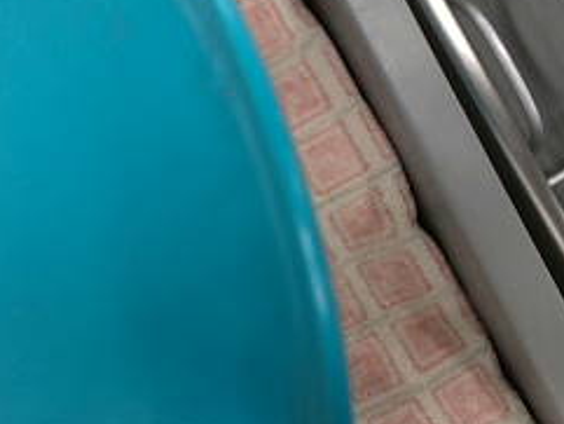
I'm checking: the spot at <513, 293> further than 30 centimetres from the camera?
nope
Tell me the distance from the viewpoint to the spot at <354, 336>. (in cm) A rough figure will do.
22 centimetres
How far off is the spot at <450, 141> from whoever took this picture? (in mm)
188 millimetres
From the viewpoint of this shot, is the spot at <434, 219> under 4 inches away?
nope
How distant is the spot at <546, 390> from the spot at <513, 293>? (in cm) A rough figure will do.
3 centimetres
